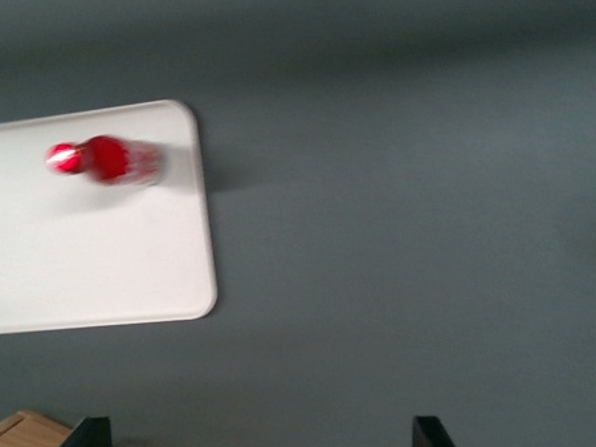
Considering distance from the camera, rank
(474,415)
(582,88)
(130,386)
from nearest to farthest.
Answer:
(582,88) → (474,415) → (130,386)

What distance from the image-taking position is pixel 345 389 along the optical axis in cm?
61.7

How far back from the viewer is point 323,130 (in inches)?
23.40

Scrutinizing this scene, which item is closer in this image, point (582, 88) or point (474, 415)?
point (582, 88)

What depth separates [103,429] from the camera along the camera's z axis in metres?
0.14

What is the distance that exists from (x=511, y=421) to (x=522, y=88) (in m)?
0.39

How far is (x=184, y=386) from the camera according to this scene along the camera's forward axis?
637 mm

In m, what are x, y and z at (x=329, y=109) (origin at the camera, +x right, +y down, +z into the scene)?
(0.035, -0.129, 0.592)

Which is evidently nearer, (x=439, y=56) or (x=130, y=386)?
(x=439, y=56)

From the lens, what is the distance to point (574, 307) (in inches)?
22.92

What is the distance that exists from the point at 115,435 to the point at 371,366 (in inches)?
13.74

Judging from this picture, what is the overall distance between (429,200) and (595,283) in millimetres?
209

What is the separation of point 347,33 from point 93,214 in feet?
1.22

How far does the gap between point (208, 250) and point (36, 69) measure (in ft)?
0.99

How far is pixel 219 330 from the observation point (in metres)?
0.63

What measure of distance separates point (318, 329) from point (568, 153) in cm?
34.5

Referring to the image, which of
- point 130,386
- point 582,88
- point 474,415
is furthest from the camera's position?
point 130,386

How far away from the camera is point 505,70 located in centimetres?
57.0

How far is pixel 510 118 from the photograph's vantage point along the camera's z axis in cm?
57.3

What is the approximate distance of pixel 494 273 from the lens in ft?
1.93

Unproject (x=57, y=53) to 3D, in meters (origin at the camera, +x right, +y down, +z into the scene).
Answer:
(-0.290, -0.204, 0.617)

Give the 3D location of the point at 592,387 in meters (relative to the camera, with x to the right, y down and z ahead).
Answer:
(0.344, 0.192, 0.588)
